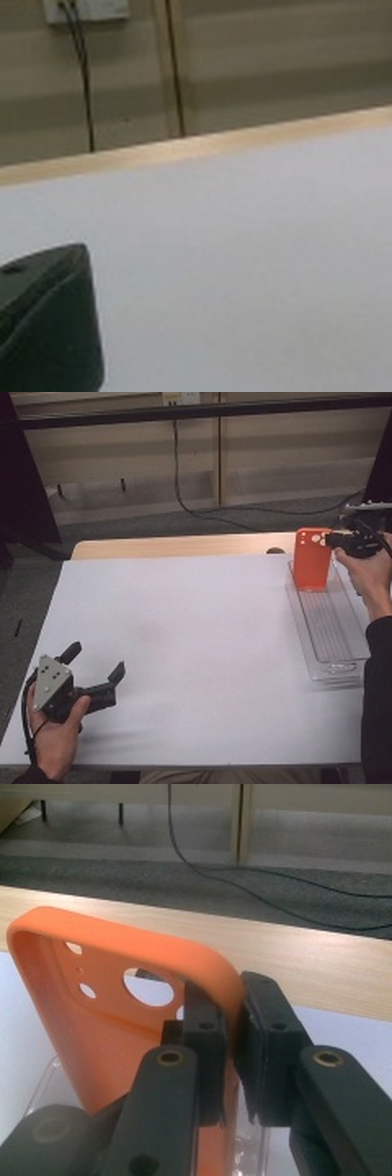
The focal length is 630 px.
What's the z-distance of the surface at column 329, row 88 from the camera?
About 170.3 cm
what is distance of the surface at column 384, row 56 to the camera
About 170.4 cm
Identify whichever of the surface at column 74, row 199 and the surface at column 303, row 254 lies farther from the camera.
The surface at column 74, row 199
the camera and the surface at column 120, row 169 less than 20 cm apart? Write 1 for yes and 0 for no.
0
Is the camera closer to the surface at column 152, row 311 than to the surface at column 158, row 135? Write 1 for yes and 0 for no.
1
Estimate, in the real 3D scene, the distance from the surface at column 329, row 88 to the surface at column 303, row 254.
About 145.3 cm
